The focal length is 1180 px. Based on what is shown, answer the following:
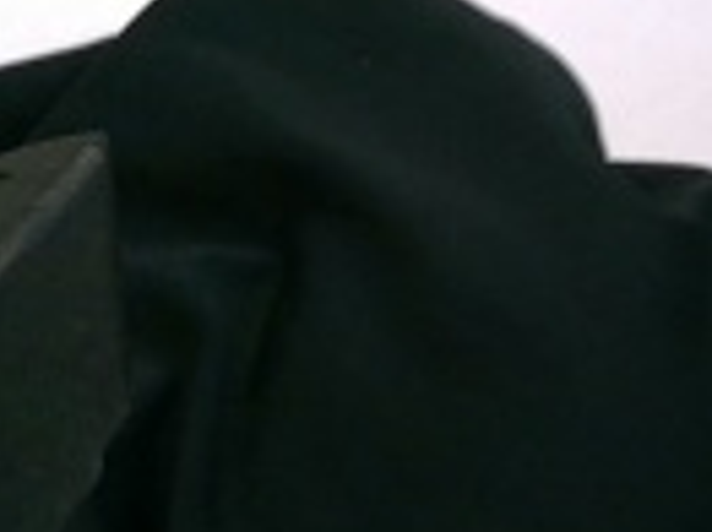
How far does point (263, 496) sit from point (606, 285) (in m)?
0.06

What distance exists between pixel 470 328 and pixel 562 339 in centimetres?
1.5

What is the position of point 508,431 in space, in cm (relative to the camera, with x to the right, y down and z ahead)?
(2.3, 2.5, 18.2)

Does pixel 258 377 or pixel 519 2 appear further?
pixel 519 2

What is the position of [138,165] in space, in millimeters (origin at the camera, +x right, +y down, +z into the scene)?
(-38, -18, 215)

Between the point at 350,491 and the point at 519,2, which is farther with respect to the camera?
the point at 519,2

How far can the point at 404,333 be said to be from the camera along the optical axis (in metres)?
0.19

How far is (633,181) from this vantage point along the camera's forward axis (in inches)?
8.47

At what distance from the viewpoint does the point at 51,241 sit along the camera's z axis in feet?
0.28

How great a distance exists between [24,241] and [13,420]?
1.2 cm

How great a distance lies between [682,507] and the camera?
0.18 meters

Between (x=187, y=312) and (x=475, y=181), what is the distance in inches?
2.02

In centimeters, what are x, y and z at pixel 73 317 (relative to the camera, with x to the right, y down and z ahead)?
(-2.0, 0.3, 9.0)

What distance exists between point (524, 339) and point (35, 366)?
0.367 feet

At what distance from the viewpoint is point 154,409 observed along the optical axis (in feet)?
0.62

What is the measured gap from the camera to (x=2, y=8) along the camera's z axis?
1.164ft

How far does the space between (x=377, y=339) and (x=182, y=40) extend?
7.5cm

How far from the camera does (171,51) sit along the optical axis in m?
0.22

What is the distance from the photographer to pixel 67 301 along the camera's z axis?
8.9cm

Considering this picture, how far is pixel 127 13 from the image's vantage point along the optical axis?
14.37 inches
